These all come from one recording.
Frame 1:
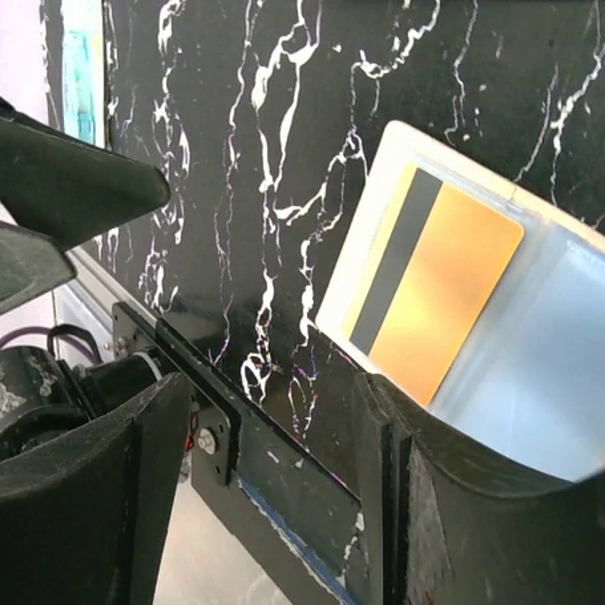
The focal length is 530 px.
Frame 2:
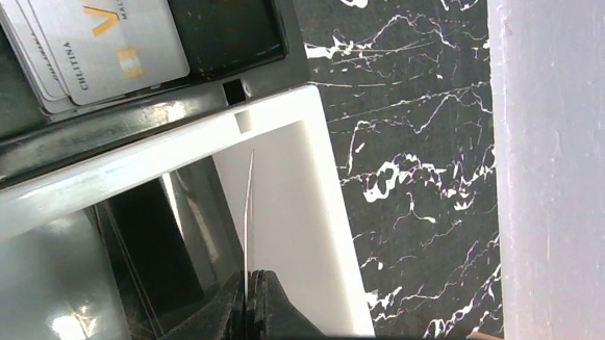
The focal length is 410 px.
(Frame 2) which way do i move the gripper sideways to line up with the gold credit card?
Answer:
Left.
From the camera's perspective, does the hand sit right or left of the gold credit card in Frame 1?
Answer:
Left.
